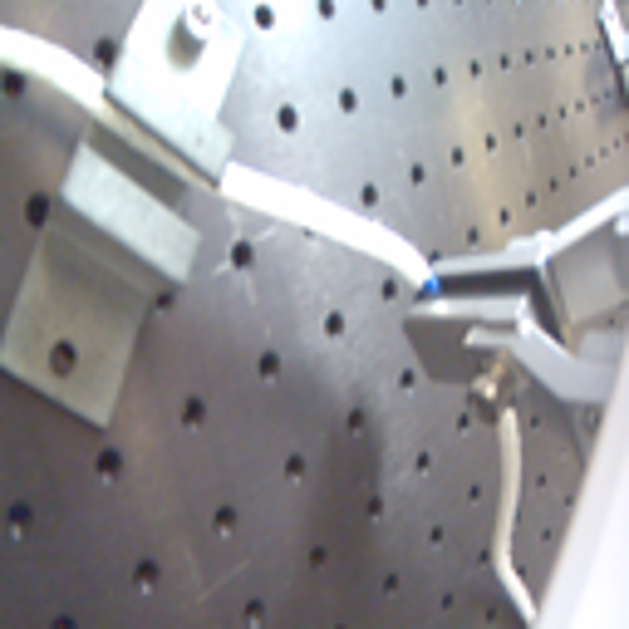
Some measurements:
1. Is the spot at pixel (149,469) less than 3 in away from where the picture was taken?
No
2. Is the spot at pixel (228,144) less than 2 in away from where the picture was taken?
No
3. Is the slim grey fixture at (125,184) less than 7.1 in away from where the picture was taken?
Yes
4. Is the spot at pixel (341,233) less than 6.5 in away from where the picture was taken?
Yes
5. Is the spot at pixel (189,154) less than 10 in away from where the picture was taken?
Yes
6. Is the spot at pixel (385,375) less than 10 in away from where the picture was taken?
Yes
